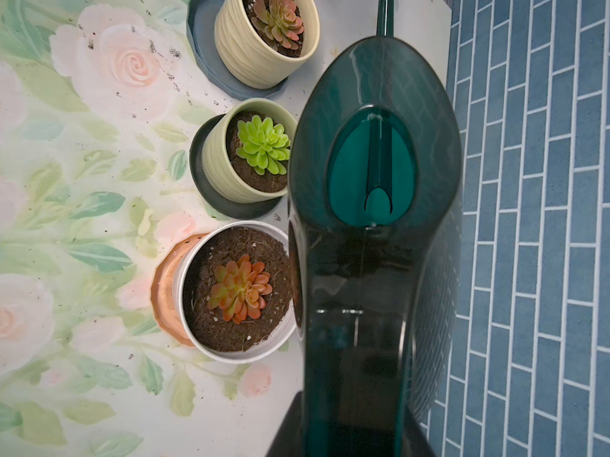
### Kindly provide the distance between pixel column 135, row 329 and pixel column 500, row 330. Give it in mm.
606 millimetres

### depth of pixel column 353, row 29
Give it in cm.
Maybe 55.0 centimetres.

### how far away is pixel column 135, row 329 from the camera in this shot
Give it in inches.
14.1 inches, roughly.

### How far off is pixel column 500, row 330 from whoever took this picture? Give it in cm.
About 53.0 centimetres.

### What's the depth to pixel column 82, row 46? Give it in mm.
I'd say 341 millimetres.

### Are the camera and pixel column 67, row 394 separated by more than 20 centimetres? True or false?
True.

